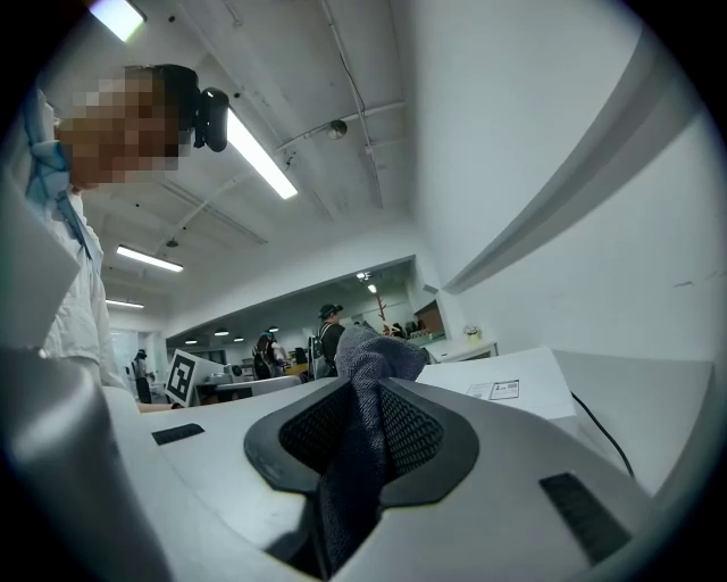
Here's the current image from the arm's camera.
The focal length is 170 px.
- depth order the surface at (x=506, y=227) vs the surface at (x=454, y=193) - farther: surface at (x=454, y=193)
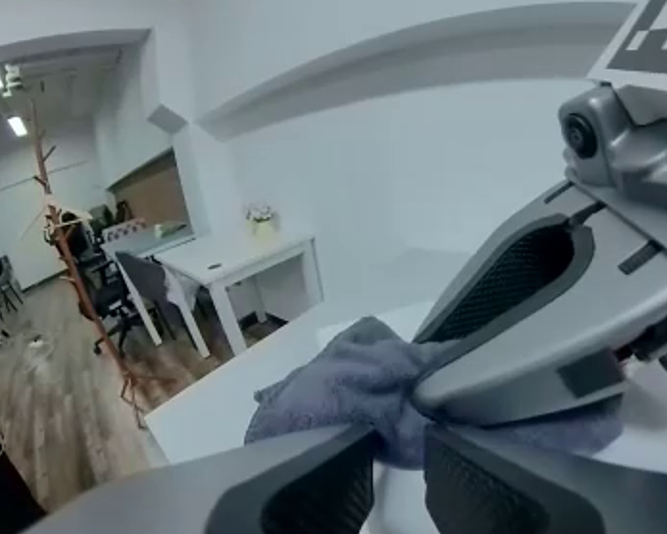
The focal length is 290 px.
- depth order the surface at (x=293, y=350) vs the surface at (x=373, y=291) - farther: surface at (x=373, y=291)
